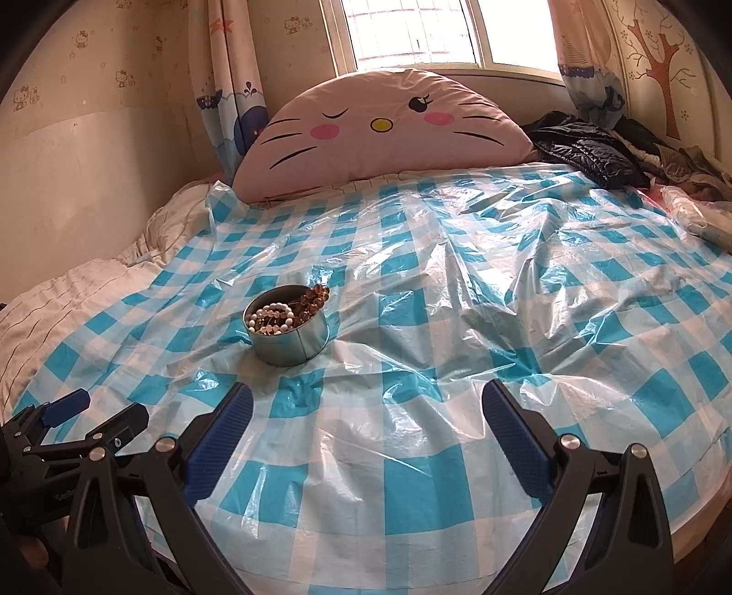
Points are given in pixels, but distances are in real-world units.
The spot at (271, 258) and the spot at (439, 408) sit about 474mm from each other.
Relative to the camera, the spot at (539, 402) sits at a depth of 192mm.
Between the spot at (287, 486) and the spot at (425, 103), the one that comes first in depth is the spot at (287, 486).
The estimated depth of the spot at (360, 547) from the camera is 120mm.
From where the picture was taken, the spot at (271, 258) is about 558mm away.
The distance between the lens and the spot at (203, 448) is 66mm.
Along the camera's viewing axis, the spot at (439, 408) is 202mm out.
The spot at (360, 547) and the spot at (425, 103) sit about 1064mm from each other.
